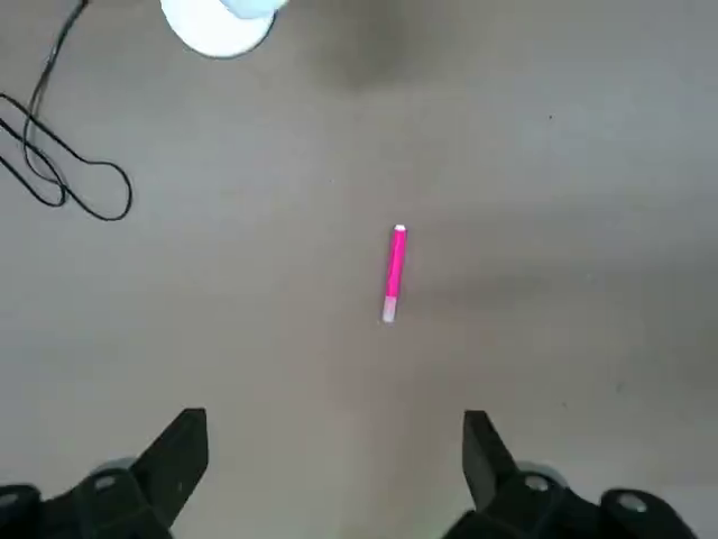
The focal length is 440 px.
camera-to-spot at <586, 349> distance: 61.9 cm
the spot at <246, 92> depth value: 55.0 cm
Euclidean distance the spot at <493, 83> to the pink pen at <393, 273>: 27.4 cm
